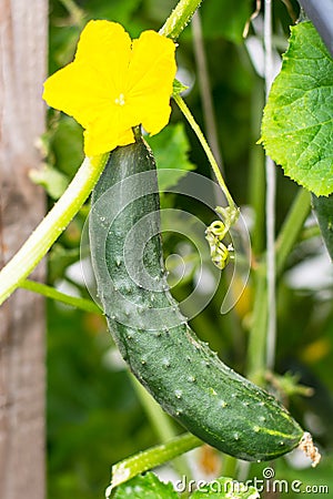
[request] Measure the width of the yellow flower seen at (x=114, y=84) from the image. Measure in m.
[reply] 0.047
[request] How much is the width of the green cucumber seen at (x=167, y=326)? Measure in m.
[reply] 0.030
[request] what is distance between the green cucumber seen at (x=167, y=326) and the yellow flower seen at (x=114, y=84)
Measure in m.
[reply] 0.104
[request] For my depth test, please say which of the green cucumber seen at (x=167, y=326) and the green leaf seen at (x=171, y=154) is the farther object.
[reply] green leaf
